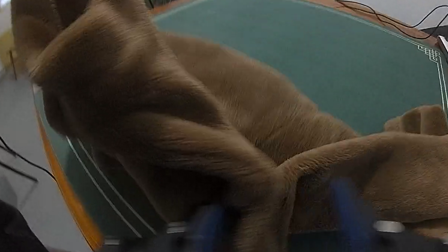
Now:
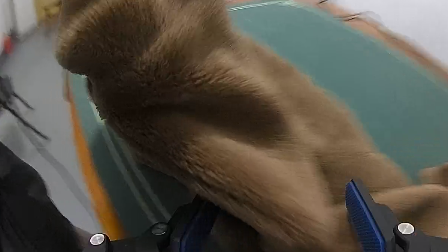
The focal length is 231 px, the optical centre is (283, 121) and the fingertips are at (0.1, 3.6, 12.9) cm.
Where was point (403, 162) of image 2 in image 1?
[366, 118]
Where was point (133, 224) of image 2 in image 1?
[112, 226]
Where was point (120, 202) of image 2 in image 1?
[98, 209]
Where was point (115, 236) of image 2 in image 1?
[99, 240]
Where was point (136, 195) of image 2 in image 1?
[110, 200]
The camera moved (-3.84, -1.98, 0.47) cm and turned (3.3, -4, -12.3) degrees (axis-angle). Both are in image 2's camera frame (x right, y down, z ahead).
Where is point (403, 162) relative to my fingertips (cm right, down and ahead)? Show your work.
Same point in image 1: (366, 118)
Lens distortion: too large to triangulate
Depth by eye ≈ 31.5 cm
Right of the camera ≈ 18.5 cm
Down from the camera ≈ 6.3 cm
Offset = (right, down, depth) - fingertips = (18.5, 6.3, 31.5) - (0.1, 3.6, 12.9) = (18.4, 2.7, 18.6) cm
Between the fingers? no
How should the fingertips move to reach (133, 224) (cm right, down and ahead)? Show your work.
Same point in image 1: (112, 226)
Lens distortion: too large to triangulate
Depth by eye ≈ 17.4 cm
Right of the camera ≈ -14.5 cm
Down from the camera ≈ 10.0 cm
Offset = (right, down, depth) - fingertips = (-14.5, 10.0, 17.4) - (0.1, 3.6, 12.9) = (-14.6, 6.4, 4.5) cm
Between the fingers? no
